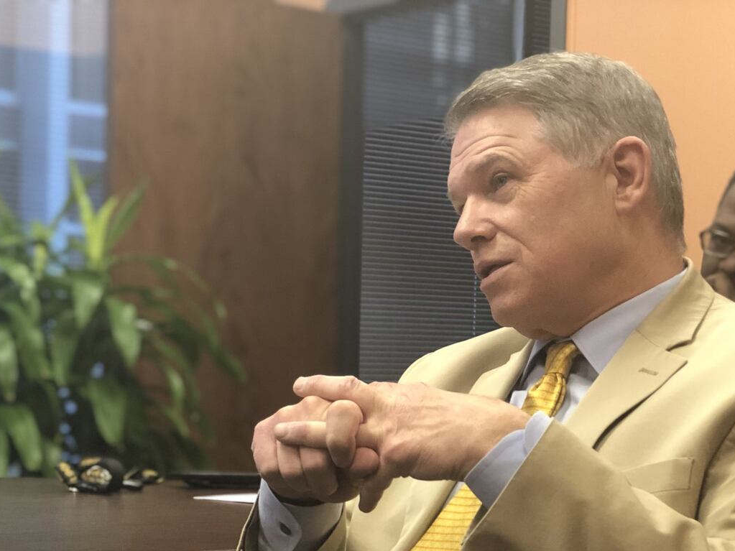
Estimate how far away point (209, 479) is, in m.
2.39
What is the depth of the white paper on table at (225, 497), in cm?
213.5
